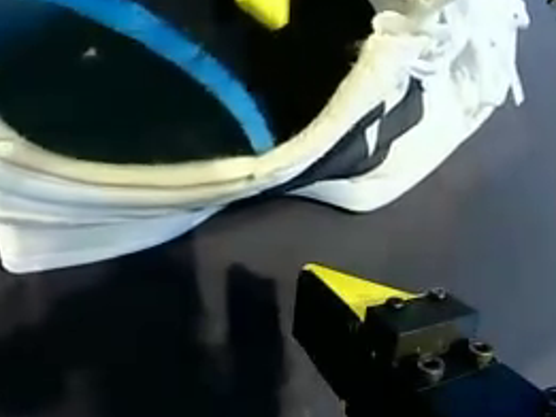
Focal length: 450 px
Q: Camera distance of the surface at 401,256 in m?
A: 0.220
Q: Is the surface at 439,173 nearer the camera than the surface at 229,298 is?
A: nope
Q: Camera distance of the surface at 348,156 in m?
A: 0.153
